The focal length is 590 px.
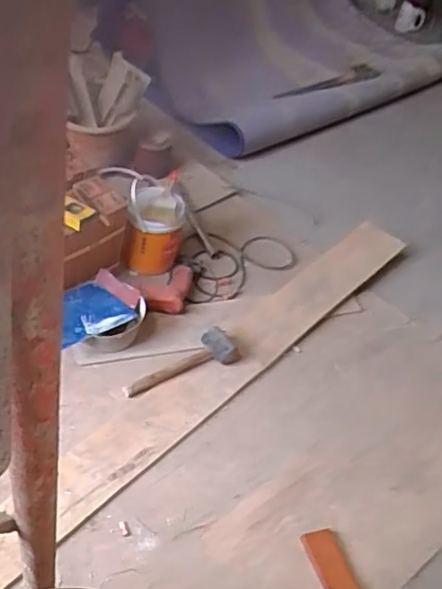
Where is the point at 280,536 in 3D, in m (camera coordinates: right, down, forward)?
(0.131, 0.498, 1.196)

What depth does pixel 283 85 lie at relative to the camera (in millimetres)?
2537

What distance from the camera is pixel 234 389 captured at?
4.763 ft

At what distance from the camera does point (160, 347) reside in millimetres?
1501

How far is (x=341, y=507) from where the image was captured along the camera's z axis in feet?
4.208

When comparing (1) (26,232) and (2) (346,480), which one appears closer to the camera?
(1) (26,232)

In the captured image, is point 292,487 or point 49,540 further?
point 292,487

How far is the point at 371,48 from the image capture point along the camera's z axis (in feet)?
9.067

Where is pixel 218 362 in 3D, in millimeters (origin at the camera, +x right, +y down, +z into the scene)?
(-7, 169, 1491)

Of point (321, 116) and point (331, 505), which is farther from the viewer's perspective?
point (321, 116)

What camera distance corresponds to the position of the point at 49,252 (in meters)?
0.288

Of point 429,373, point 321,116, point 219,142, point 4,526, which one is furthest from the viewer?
point 321,116

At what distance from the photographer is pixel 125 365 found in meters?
1.440

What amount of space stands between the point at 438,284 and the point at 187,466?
3.152ft

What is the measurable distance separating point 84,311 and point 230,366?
38.1cm

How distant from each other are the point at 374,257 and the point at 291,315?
0.318 metres

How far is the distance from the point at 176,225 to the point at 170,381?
1.344 feet

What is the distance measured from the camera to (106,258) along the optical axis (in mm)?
1575

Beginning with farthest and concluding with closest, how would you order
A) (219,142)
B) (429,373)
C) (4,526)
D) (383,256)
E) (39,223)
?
1. (219,142)
2. (383,256)
3. (429,373)
4. (4,526)
5. (39,223)

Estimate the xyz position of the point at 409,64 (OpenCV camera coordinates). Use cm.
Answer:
(67.2, -81.5, 277.3)

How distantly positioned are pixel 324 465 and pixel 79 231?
775mm

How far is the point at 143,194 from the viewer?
1.640 m

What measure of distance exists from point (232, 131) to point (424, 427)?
1.171 meters
